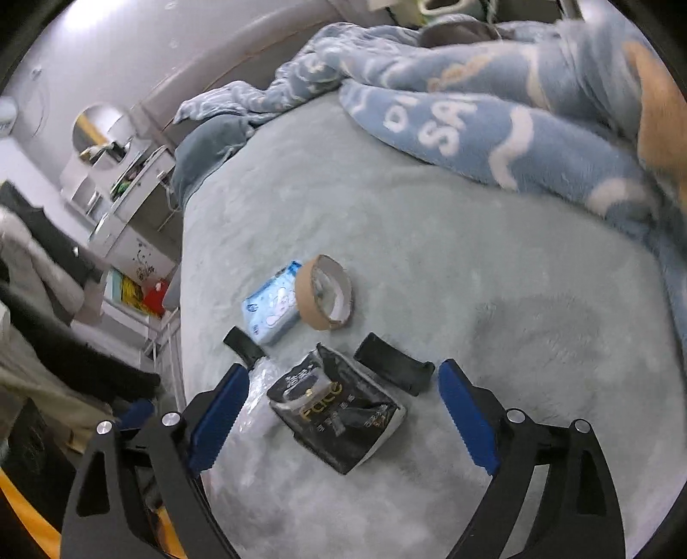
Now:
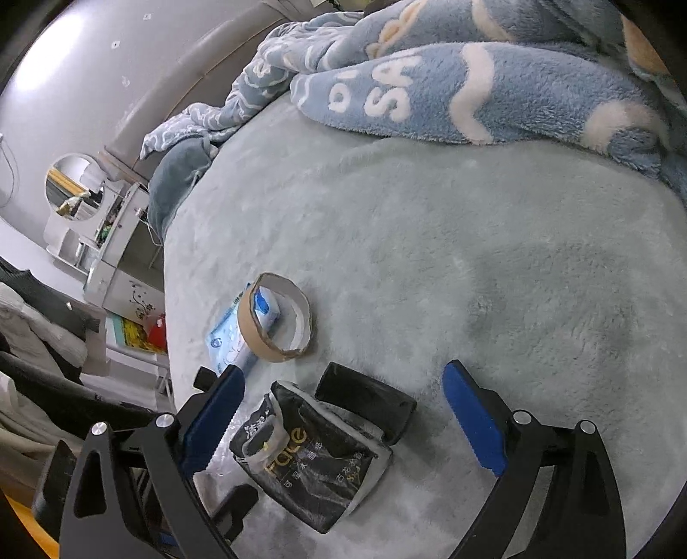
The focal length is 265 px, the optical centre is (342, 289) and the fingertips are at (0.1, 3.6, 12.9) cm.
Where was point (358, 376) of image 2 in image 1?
[392, 347]
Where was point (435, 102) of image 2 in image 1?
[480, 148]
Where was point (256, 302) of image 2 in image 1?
[314, 275]
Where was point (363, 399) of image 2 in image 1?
[391, 366]
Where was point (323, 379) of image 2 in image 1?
[362, 344]
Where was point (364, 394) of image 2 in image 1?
[396, 361]
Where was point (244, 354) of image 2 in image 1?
[284, 320]
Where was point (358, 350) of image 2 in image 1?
[389, 330]
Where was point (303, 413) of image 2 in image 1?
[342, 370]
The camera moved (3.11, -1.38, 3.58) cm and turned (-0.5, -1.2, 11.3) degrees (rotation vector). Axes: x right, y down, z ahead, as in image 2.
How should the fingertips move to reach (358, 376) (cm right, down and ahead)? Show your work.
Same point in image 1: (392, 347)
Lens distortion: small
Corrected for the turn = (392, 347) rotated by (0.5, 1.2, -11.3) degrees = (408, 333)
Shift in x = 408 - 358 = 50 px
Pixels from centre = 408 - 342 = 66 px
Depth = (focal length × move right - pixels from centre × move ahead) / shift = (265 × 3.11 - 66 × 3.58) / 50 = (824.15 - 236.28) / 50 = 587.87 / 50 = 11.8 cm
Right of the camera = (x - centre x) × depth / focal length = (358 - 342) × 11.8 / 265 = 0.7 cm
Down from the camera = (y - centre y) × depth / focal length = (376 - 289) × 11.8 / 265 = 3.9 cm
From the fingertips = (right, down, depth) - fingertips = (0.7, 3.9, 11.8) - (0.1, 3.6, 12.9) = (0.6, 0.3, -1.1) cm
Between the fingers? yes
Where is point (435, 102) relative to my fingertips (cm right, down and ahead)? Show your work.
Same point in image 1: (480, 148)
Lens distortion: too large to triangulate
Estimated depth ≈ 14.2 cm
Right of the camera ≈ 6.5 cm
Down from the camera ≈ -13.0 cm
From the fingertips = (right, down, depth) - fingertips = (6.5, -13.0, 14.2) - (0.1, 3.6, 12.9) = (6.4, -16.6, 1.3) cm
Between the fingers? no
